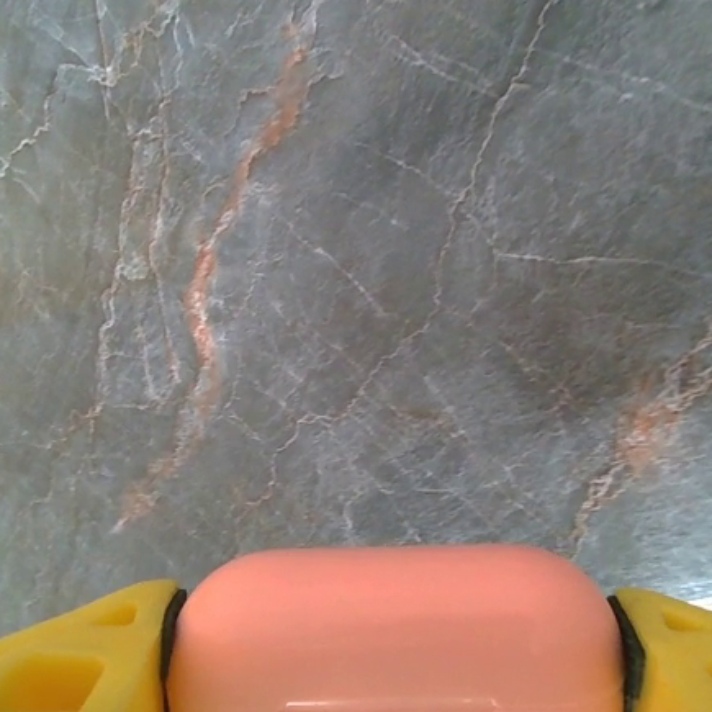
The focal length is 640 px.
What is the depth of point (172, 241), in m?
0.164
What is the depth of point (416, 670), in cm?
6.8
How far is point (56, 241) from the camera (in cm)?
18.6
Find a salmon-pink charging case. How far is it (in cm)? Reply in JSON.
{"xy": [452, 662], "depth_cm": 6.8}
